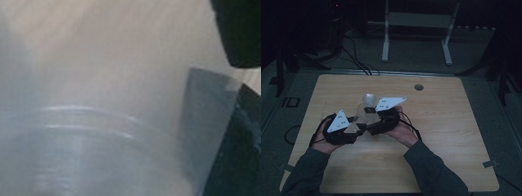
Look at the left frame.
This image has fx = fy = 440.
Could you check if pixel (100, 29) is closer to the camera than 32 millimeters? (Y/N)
N
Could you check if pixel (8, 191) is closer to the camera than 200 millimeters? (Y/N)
Y
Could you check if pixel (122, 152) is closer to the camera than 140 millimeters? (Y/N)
Y
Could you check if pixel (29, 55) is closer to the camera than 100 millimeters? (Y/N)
Y
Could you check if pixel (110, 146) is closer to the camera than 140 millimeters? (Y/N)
Y
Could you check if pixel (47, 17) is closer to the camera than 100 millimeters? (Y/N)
Y
